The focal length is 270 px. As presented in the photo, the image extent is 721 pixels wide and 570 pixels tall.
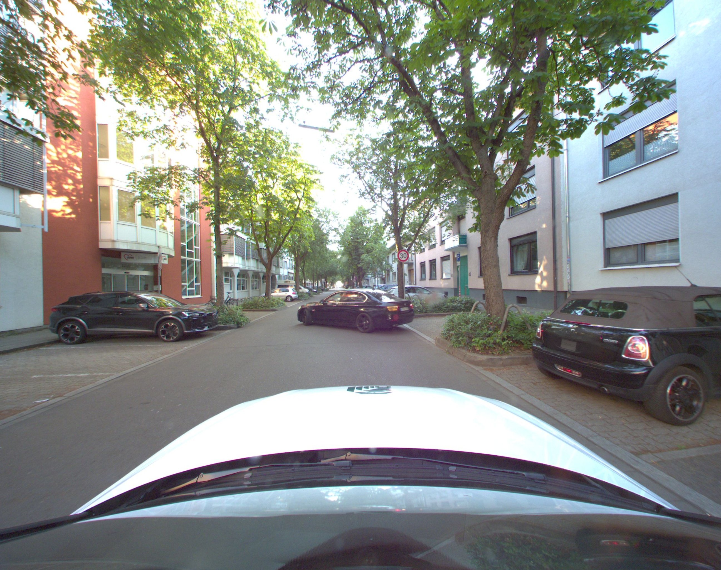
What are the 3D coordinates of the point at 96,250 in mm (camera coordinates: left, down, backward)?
(12210, -1474, -12253)

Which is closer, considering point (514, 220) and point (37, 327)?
point (37, 327)

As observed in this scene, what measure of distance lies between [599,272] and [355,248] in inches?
1383

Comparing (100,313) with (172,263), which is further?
(172,263)

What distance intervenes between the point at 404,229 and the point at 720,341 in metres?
13.6

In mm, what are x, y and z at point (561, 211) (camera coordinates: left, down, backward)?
(-7952, -2879, -10946)

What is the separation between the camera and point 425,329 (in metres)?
9.20

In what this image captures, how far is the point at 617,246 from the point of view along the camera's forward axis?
899 cm

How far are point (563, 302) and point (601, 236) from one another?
7619 millimetres

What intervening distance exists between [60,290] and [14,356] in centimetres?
563

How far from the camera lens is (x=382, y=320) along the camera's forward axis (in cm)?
850

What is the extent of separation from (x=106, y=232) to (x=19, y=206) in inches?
182

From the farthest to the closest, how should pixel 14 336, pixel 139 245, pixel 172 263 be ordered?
1. pixel 172 263
2. pixel 139 245
3. pixel 14 336

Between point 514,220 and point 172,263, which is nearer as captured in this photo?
point 514,220

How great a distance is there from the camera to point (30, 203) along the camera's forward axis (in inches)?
371

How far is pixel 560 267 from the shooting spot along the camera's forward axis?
11.1 meters

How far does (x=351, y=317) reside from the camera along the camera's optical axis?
9.16 m

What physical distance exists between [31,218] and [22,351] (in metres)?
5.46

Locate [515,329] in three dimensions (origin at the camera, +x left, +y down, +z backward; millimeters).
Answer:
(-3135, 940, -5631)

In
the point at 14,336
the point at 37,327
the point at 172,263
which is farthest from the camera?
the point at 172,263

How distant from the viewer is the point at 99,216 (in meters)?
12.4

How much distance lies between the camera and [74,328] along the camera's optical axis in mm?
8009

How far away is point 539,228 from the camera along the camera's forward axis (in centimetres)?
1218
